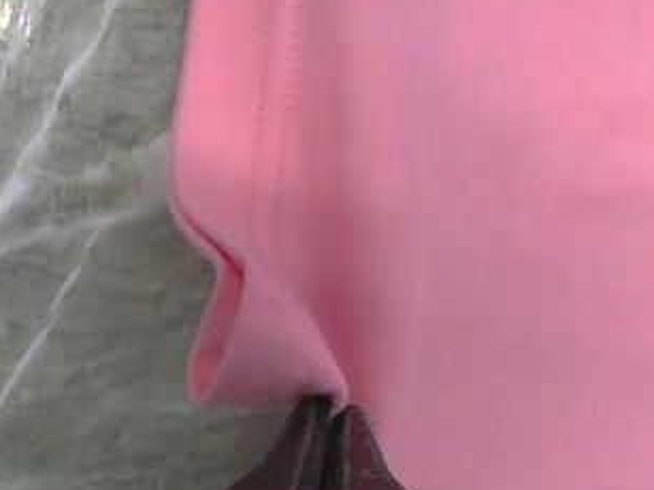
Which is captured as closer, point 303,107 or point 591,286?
point 303,107

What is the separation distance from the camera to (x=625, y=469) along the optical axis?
9.45 inches

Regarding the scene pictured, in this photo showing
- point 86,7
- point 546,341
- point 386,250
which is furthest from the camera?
point 546,341

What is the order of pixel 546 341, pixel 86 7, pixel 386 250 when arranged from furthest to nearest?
pixel 546 341 → pixel 386 250 → pixel 86 7

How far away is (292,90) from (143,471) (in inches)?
3.77

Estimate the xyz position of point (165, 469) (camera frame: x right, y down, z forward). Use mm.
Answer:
(-39, 54, 198)

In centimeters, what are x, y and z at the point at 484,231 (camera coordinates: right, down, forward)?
(4.1, -0.3, 21.5)

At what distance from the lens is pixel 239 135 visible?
19.1 centimetres

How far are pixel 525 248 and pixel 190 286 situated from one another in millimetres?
88

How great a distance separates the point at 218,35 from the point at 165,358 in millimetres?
74

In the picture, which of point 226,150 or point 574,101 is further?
point 574,101

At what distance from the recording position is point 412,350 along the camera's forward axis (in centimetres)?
21.0

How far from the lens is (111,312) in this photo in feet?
0.622

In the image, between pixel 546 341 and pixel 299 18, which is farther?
pixel 546 341

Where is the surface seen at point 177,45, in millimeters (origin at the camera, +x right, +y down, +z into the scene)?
(-32, -43, 188)

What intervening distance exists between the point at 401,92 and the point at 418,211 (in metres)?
0.029

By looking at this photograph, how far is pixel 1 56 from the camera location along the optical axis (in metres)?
0.177

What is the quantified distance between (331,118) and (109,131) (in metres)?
0.050

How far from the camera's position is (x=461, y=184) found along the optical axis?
8.31 inches

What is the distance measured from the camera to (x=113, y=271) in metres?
0.189

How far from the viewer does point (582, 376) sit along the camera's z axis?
0.229m

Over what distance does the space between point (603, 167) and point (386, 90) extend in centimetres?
6.7

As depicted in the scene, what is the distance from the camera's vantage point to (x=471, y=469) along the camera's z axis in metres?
0.222
